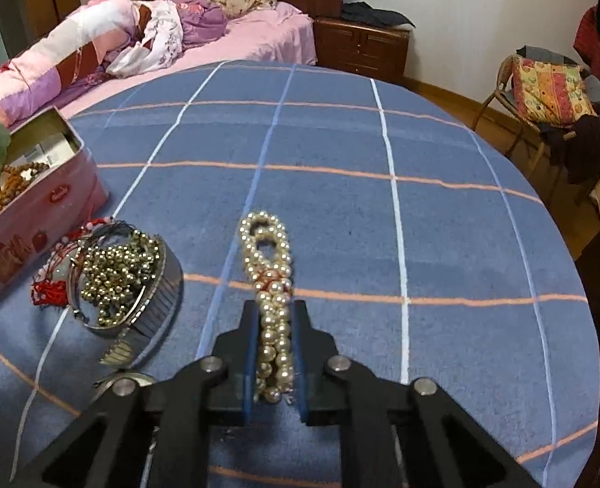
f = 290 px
Tell me whether the spot at x=246, y=132 is closer to the camera than the spot at x=113, y=221.

No.

Quick one: the spot at x=147, y=196 or the spot at x=444, y=332, which is farther out from the camera?

The spot at x=147, y=196.

Guess how far the spot at x=360, y=52 is from the lens.

128.9 cm.

Work out how far the spot at x=58, y=159 is from the camera's viewpoint.

19.5 cm.

Let me know the depth of the spot at x=139, y=157.

19.9 cm.

